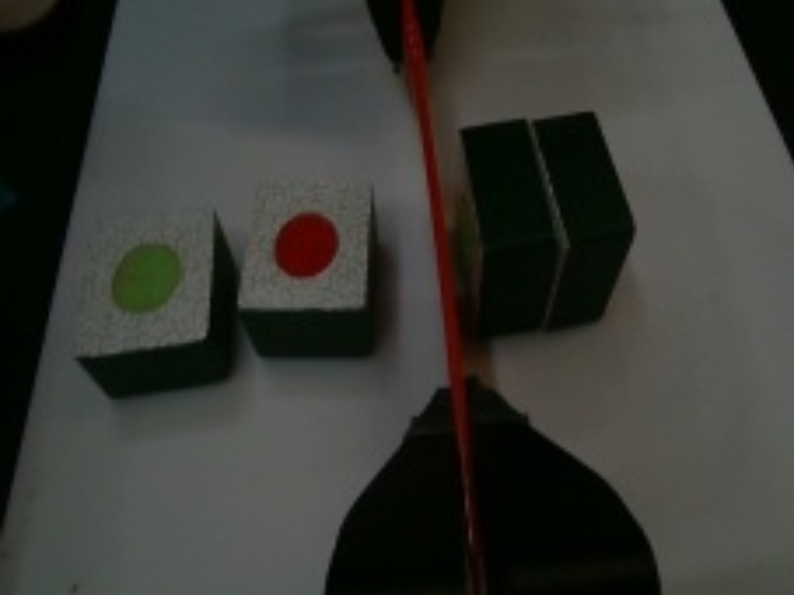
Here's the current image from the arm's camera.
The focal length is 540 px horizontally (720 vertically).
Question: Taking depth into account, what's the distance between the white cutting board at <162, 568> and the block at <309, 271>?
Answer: About 2.8 inches.

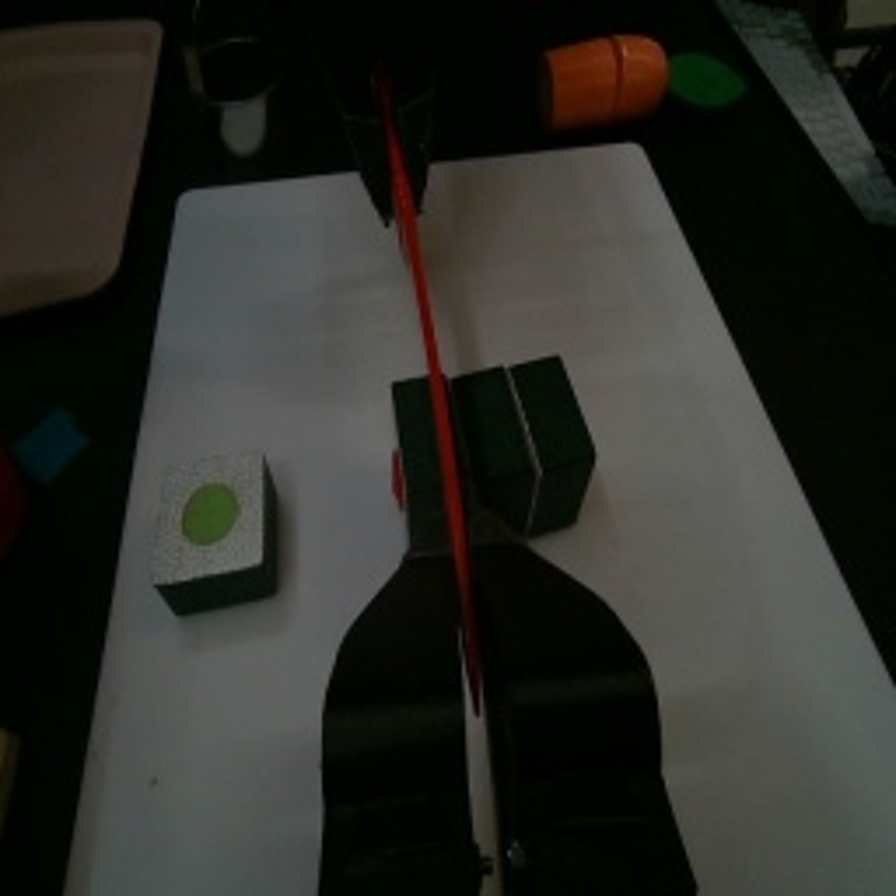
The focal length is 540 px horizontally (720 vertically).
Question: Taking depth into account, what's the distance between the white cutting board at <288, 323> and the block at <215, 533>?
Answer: About 3.5 inches.

